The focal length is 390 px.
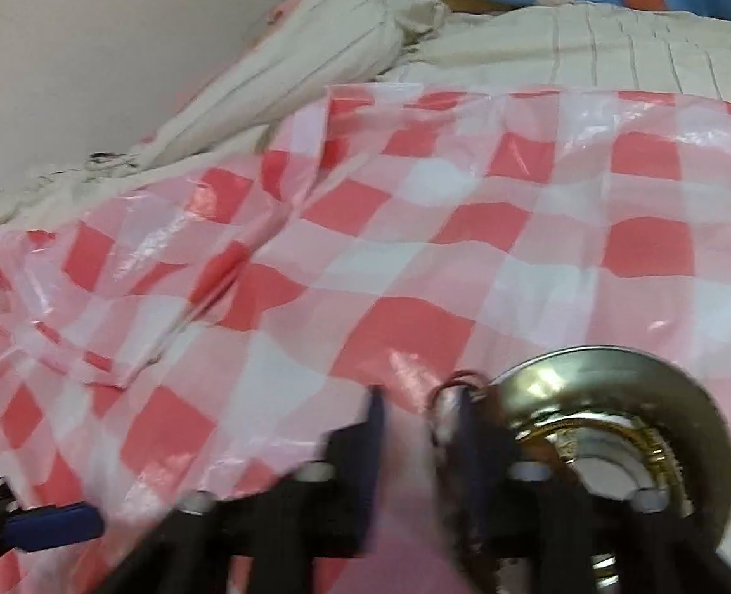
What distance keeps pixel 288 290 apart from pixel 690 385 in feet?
0.726

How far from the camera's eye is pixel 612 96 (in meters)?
0.271

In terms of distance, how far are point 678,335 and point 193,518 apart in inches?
7.83

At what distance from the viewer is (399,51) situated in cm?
56.1

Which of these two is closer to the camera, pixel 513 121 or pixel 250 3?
pixel 513 121

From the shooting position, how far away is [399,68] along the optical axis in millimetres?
552

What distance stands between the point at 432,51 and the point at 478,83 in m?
0.176

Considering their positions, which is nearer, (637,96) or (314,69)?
(637,96)

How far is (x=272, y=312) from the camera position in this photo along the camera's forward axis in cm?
22.0

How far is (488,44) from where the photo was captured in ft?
1.615

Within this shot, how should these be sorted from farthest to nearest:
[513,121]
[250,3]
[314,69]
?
[250,3] > [314,69] > [513,121]

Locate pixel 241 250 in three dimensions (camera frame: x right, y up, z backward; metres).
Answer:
(-0.094, 0.035, -0.284)

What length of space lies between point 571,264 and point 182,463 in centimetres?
23.8

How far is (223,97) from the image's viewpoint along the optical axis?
18.27 inches

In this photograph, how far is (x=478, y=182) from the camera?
0.973 feet

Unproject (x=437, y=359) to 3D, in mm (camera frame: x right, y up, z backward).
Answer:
(33, -29, -179)

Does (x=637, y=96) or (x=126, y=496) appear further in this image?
(x=637, y=96)

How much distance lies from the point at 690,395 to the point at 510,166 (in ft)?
0.829

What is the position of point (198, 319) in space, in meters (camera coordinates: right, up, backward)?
(-0.116, -0.015, -0.254)

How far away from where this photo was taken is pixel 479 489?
0.246 feet

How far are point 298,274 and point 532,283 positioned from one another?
5.84 inches

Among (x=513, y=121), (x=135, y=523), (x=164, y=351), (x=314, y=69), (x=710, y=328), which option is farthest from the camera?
(x=314, y=69)

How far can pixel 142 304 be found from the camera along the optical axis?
27.2 centimetres
